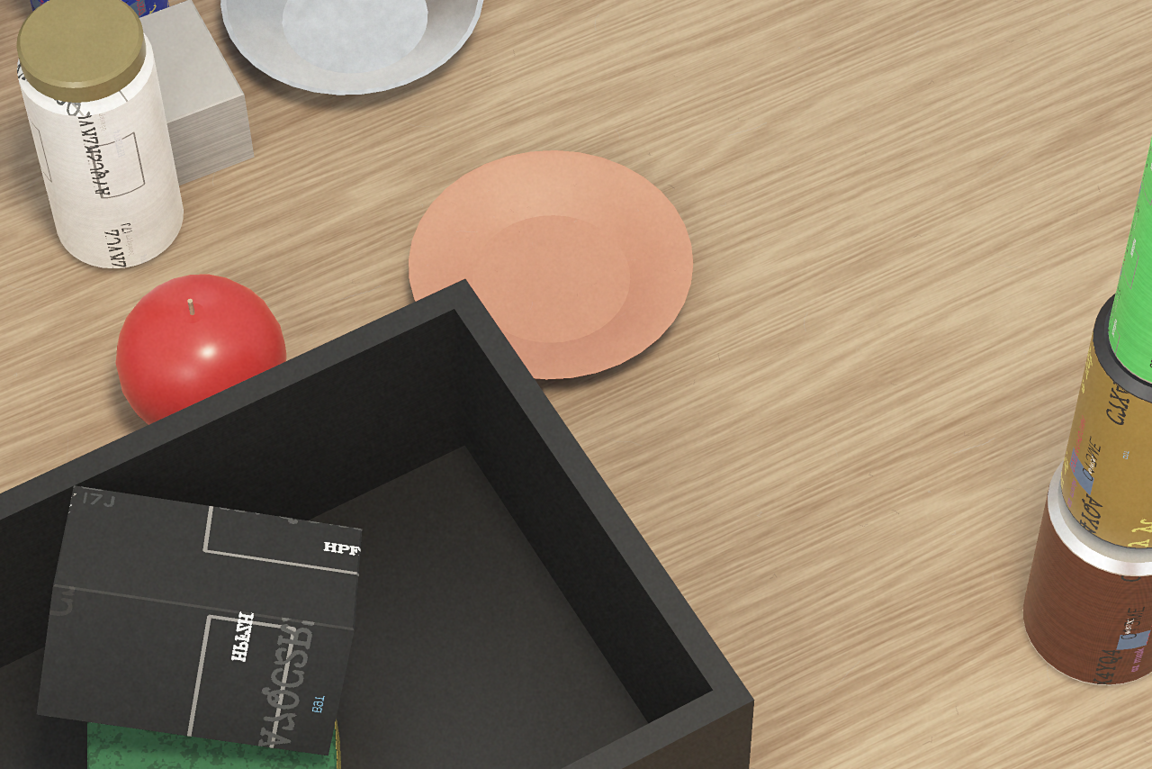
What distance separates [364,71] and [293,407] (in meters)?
0.303

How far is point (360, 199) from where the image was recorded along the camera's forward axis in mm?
1609

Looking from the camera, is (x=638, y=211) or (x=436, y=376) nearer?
(x=436, y=376)

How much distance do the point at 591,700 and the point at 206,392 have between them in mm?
239

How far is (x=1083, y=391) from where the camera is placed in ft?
4.272

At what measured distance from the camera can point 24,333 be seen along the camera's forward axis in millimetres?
1562

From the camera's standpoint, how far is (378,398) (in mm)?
1444

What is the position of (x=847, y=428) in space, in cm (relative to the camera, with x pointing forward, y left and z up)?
(152.4, -13.7, -2.2)

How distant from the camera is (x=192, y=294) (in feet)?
4.858

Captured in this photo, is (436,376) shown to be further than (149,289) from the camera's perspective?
No

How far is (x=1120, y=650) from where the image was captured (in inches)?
55.39

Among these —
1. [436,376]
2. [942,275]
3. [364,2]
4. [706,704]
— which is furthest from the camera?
[364,2]

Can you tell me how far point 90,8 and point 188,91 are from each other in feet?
0.347

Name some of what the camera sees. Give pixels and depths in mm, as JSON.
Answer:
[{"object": "jar", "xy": [100, 131], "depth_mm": 1486}, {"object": "plate", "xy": [560, 257], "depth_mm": 1581}]

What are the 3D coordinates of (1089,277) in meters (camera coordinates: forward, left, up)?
(1.575, -0.267, 0.055)

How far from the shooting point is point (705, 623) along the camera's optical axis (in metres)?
1.461

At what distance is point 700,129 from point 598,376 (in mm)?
171

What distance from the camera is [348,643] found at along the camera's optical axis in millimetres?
1321
